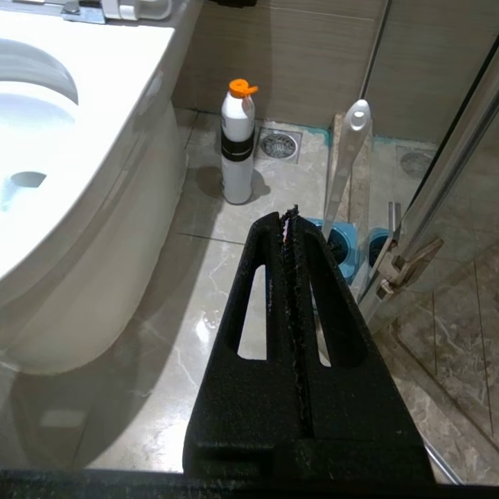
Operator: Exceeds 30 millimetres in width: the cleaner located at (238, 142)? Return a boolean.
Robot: True
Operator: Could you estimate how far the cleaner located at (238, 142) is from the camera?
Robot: 789 millimetres or so.
